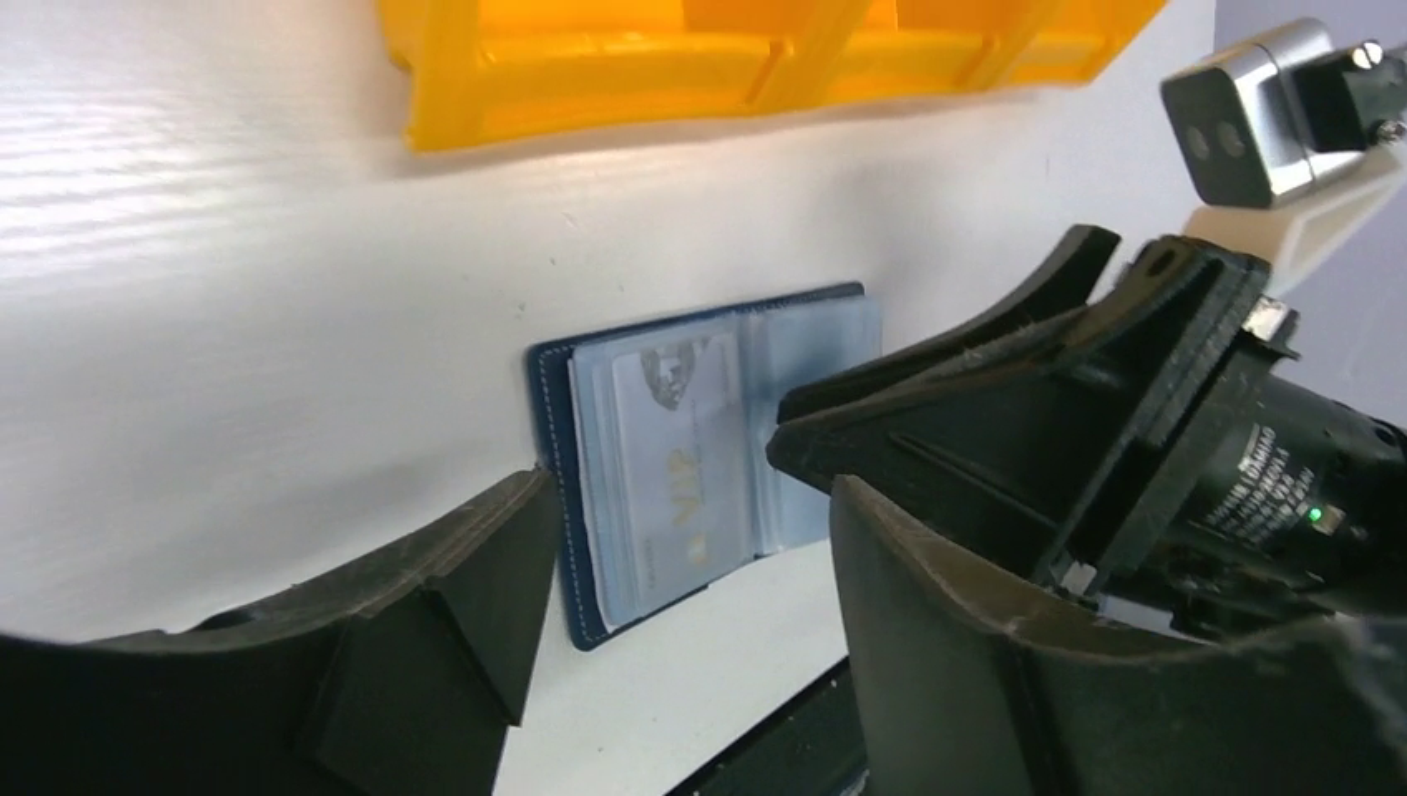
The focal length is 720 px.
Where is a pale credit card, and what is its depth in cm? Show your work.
Position in the image: (681, 413)
Edge pixels: (673, 343), (697, 588)
Span in pixels = sqrt((697 - 673)^2 + (588 - 343)^2) = 246 px
Actual span ≈ 9.0 cm
Depth = focal length * actual span / span in pixels = 720 * 9.0 / 246 = 26.3 cm
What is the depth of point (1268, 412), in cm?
19.0
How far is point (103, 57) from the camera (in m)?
0.146
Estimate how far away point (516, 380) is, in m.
0.216
